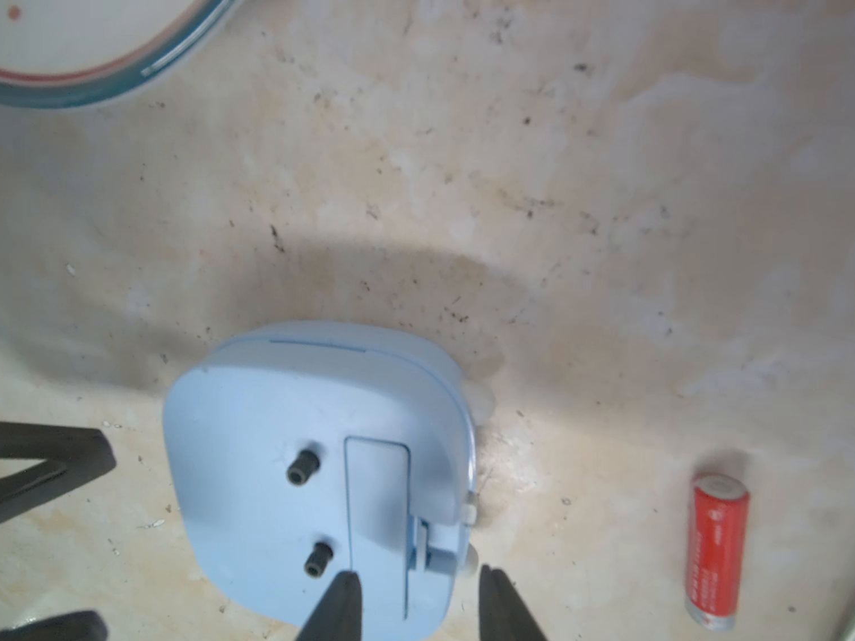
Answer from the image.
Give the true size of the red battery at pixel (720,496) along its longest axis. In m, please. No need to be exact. 0.05 m
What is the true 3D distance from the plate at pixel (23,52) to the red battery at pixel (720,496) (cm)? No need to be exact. 23 cm
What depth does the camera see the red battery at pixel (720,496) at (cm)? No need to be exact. 11 cm
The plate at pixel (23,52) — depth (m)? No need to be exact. 0.10 m
